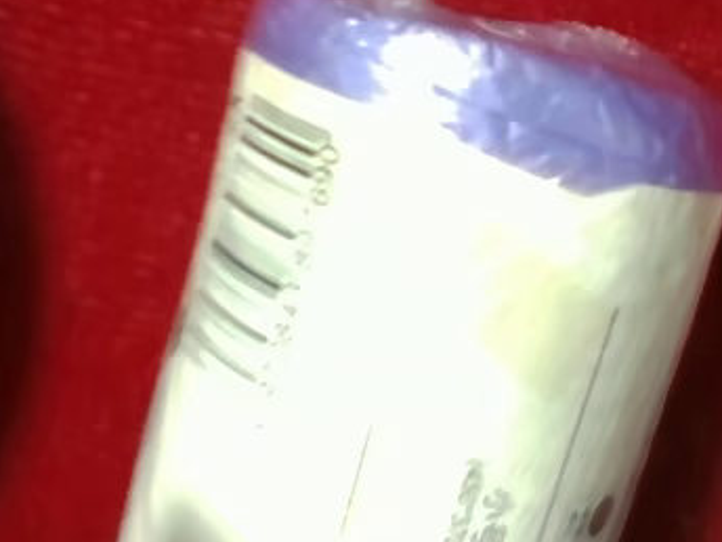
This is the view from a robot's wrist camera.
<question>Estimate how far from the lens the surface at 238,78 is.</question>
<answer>15.8 cm</answer>
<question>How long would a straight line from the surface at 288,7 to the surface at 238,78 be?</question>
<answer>1.4 cm</answer>
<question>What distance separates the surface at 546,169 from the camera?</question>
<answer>13.5 cm</answer>
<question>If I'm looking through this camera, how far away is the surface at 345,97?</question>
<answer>13.9 cm</answer>
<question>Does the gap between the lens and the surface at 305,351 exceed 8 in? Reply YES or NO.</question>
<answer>NO</answer>
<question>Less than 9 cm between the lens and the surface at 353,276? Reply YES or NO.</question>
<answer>NO</answer>
